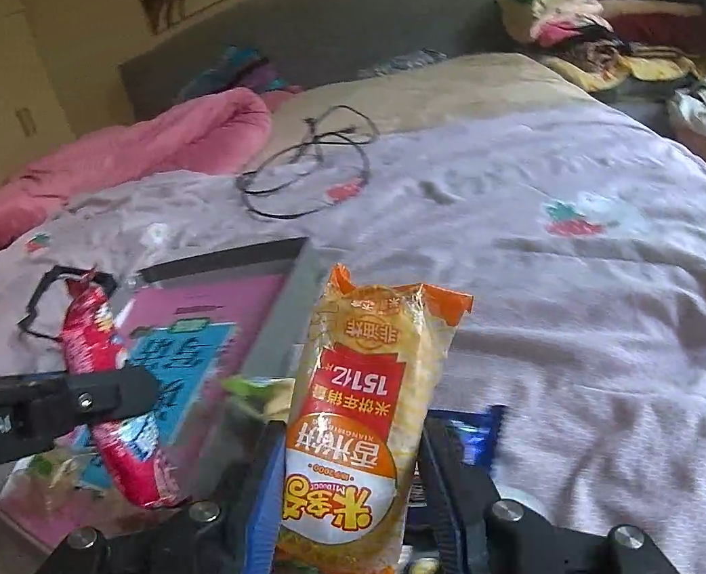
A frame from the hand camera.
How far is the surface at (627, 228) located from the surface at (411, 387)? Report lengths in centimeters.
It's about 26.1 centimeters.
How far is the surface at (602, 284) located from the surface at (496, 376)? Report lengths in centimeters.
It's about 9.6 centimeters.
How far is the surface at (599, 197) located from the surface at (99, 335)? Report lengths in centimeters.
It's about 38.2 centimeters.
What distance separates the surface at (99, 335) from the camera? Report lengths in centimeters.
About 14.1 centimeters from the camera.
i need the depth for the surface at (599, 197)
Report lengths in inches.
12.7 inches or so.
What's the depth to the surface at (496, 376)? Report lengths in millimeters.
Around 204 millimeters.
